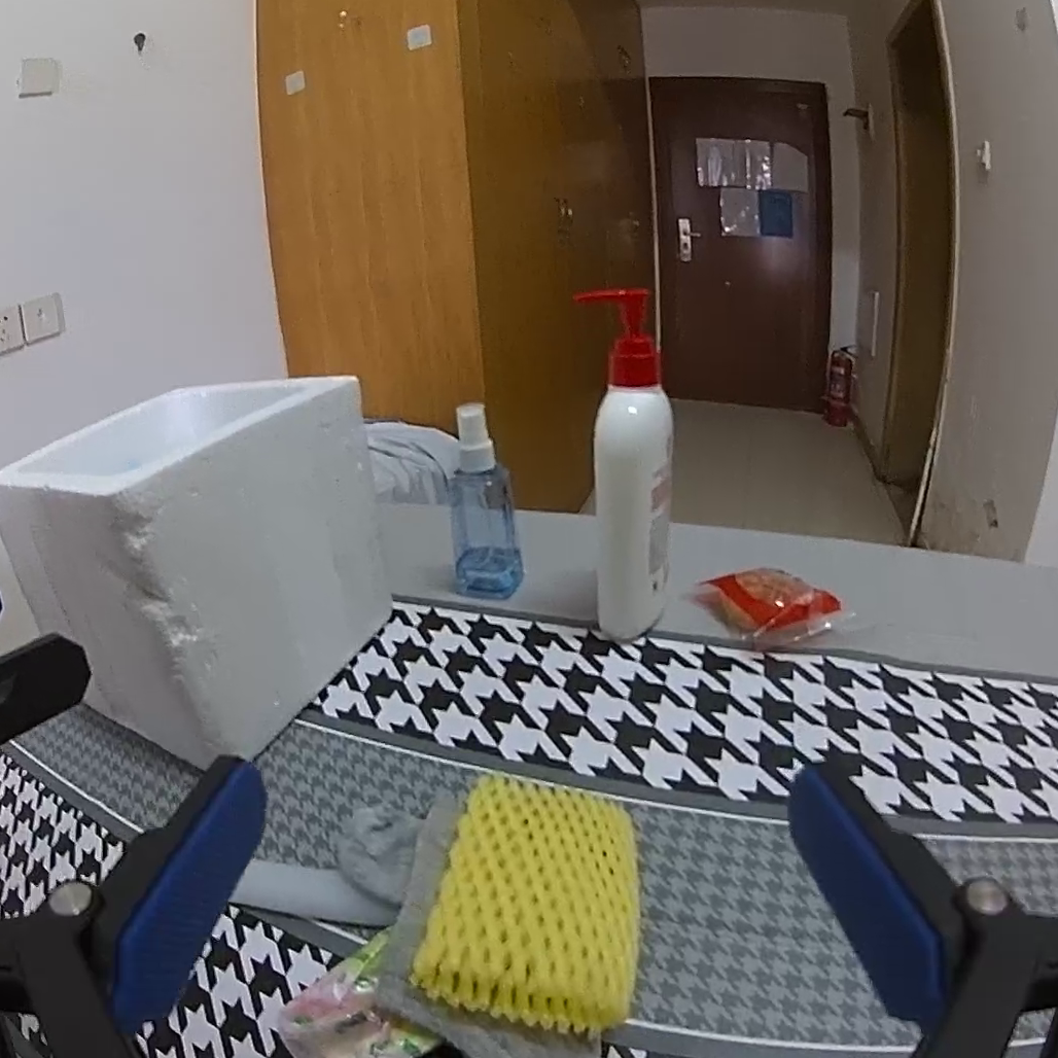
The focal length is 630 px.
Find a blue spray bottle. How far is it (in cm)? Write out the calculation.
Pixel: (483, 523)
Endpoints: (476, 404), (491, 600)
Span in the image = sqrt((491 - 476)^2 + (600 - 404)^2) = 197 px
Actual span: about 13.3 cm
Depth = focal length * actual span / span in the image = 630 * 13.3 / 197 = 42.5 cm
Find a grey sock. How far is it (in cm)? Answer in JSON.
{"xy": [494, 1044], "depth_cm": 15.8}
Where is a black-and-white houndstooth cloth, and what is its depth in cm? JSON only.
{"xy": [731, 704], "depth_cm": 31.8}
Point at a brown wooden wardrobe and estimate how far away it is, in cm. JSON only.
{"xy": [372, 138], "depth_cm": 118.5}
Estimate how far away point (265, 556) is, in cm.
29.1
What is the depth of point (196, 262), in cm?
119.7
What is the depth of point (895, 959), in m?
0.063
